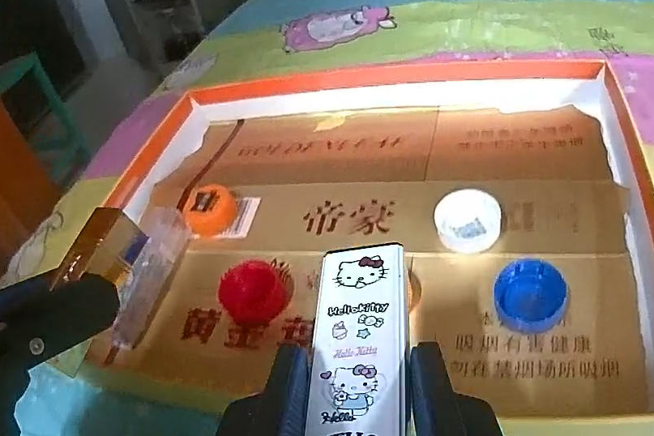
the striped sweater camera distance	no striped sweater in this image
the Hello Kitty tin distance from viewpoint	120 mm
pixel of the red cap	(252, 289)
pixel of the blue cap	(531, 295)
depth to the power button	not in view
